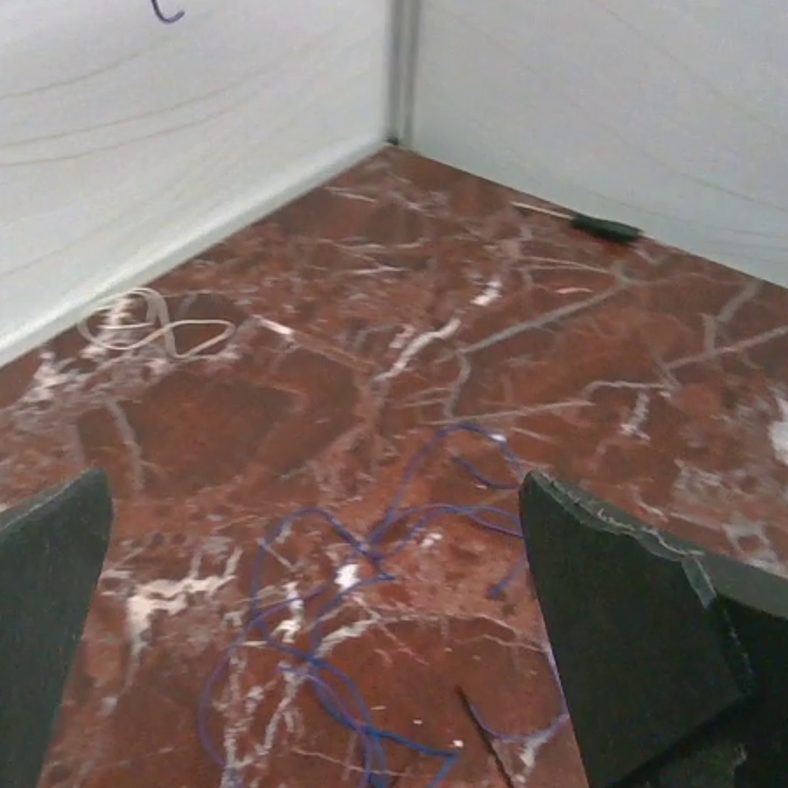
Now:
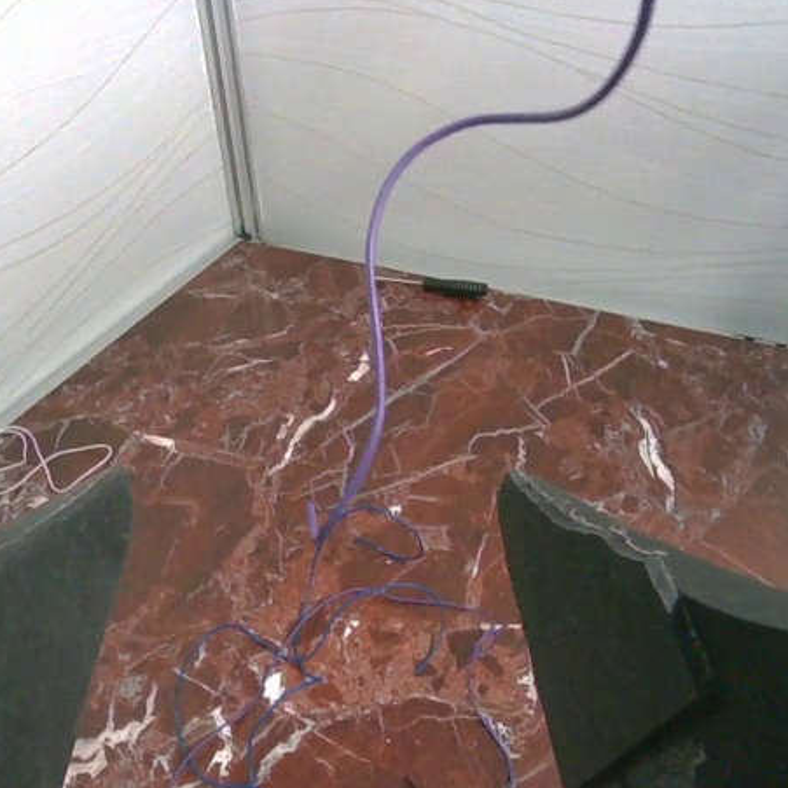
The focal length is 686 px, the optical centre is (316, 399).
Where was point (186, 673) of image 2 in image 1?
[268, 545]
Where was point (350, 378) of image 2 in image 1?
[476, 301]
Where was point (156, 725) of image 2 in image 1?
[234, 584]
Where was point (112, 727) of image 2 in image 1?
[195, 576]
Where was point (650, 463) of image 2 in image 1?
[781, 448]
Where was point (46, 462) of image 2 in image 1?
[170, 327]
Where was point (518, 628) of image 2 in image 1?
hidden
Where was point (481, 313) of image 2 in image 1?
[628, 260]
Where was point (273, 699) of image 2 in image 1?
[345, 587]
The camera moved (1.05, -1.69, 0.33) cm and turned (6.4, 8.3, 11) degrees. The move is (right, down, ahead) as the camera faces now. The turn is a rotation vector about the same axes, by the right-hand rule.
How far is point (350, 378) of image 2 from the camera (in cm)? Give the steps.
In image 1: (476, 301)
Lens distortion: small
Without the rotation = (476, 301) rotated by (-6.4, -8.3, -11) degrees = (360, 361)
Disparity in y = 361 - 378 = -17 px
Pixels from centre = 361 - 399 = -38 px
Depth = (focal length × move down - pixels from centre × move ahead) / disparity = (686 × (-1.69) - (-38) × 0.33) / (-17) = (-1159.34 - (-12.54)) / (-17) = -1146.8 / (-17) = 67.5 cm
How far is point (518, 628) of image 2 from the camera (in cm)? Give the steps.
In image 1: hidden, so can't triangulate
Depth by eye ≈ 45.8 cm
